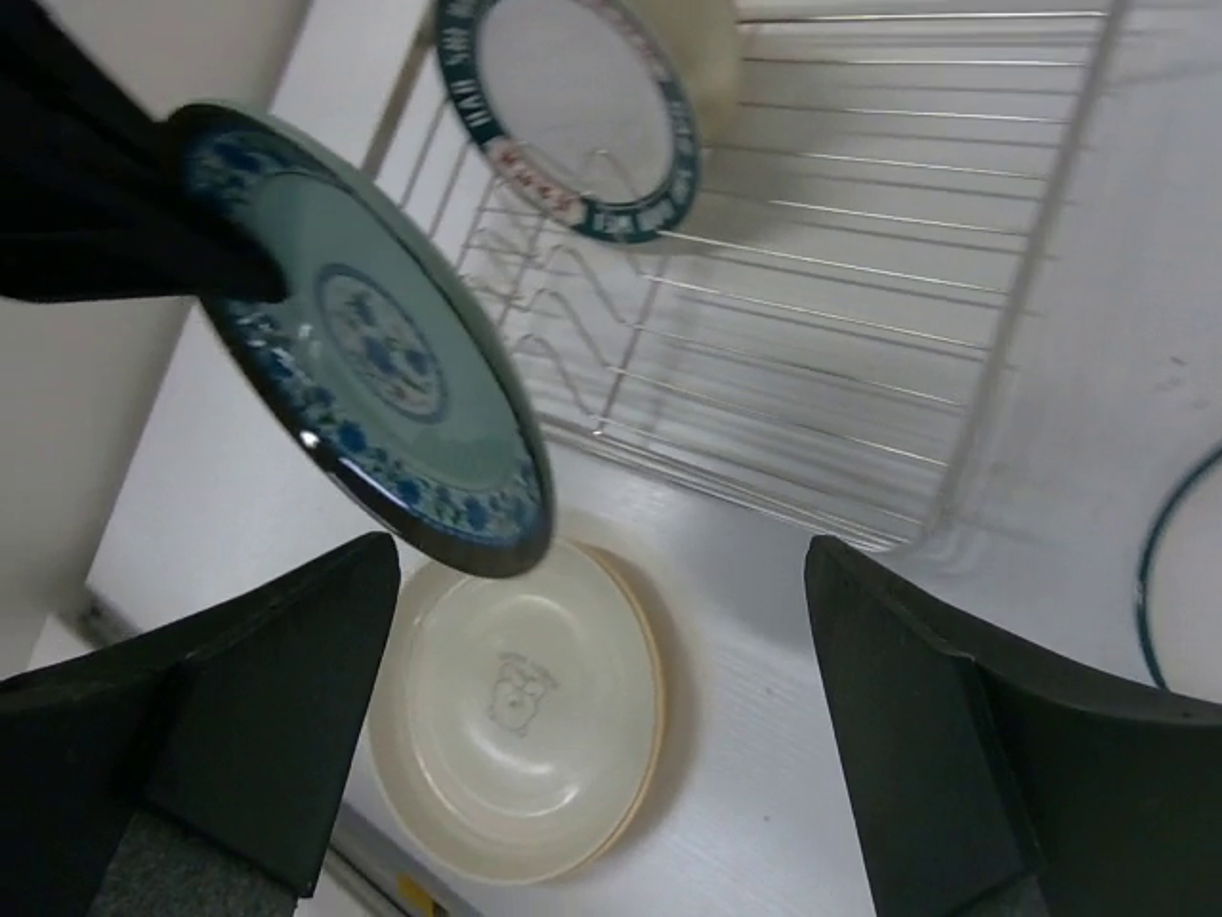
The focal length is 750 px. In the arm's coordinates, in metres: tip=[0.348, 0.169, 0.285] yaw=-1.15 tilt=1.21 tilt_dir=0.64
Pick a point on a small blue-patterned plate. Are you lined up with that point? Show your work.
Small blue-patterned plate: at (379, 363)
Going straight down, the gripper lands at: (882, 623)
Gap right in the picture ≈ -0.094 m
Gap up in the picture ≈ 0.067 m
Picture right, in the arm's axes = (cos(yaw), sin(yaw)) = (cos(-1.15), sin(-1.15)) = (0.408, -0.913)
Picture up, in the arm's axes = (-sin(yaw), cos(yaw)) = (0.913, 0.408)
Move = gap right × picture right + gap up × picture up = -0.094 × (0.408, -0.913) + 0.067 × (0.913, 0.408) = (0.023, 0.113) m
New position = tip + move = (0.348, 0.169) + (0.023, 0.113) = (0.371, 0.282) m
Distance to move = √(0.023² + 0.113²) = 0.115 m
Lined up (within 0.02 m)? 0.115 ≥ 0.02, so no
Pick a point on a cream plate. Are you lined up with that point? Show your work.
Cream plate: at (516, 711)
Going straight down, the gripper lands at: (882, 623)
Gap right in the picture ≈ -0.214 m
Gap up in the picture ≈ -0.048 m
Picture right, in the arm's axes = (cos(yaw), sin(yaw)) = (cos(-1.15), sin(-1.15)) = (0.408, -0.913)
Picture up, in the arm's axes = (-sin(yaw), cos(yaw)) = (0.913, 0.408)
Move = gap right × picture right + gap up × picture up = -0.214 × (0.408, -0.913) + (-0.048) × (0.913, 0.408) = (-0.131, 0.176) m
New position = tip + move = (0.348, 0.169) + (-0.131, 0.176) = (0.217, 0.345) m
Distance to move = √((-0.131)² + 0.176²) = 0.219 m
Lined up (within 0.02 m)? 0.219 ≥ 0.02, so no
